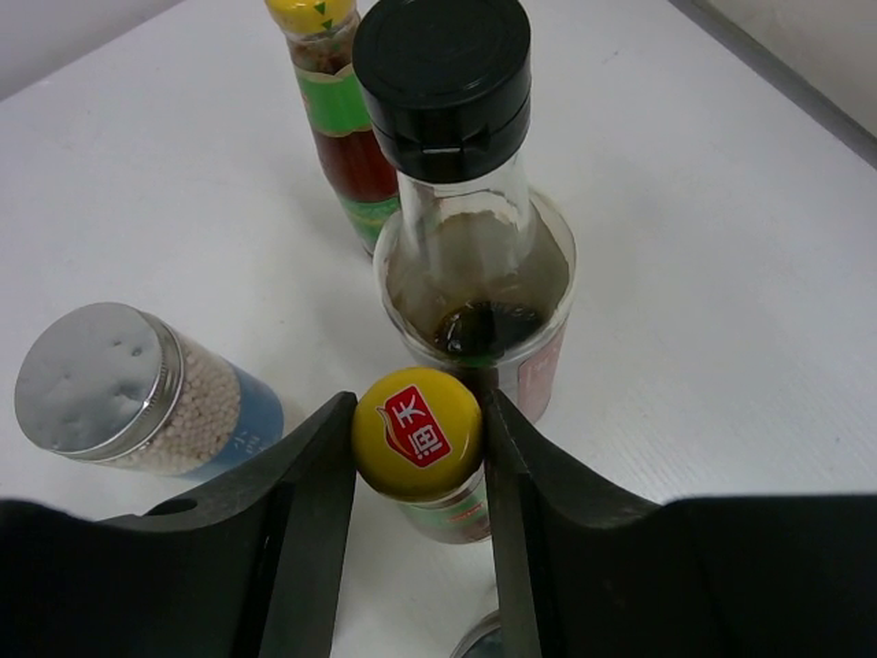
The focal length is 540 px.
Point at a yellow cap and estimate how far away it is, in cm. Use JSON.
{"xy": [418, 417], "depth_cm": 12.8}
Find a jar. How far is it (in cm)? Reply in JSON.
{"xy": [119, 391], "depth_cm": 18.4}
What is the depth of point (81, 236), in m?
0.397
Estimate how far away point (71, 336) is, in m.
0.194
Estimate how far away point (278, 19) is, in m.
0.193
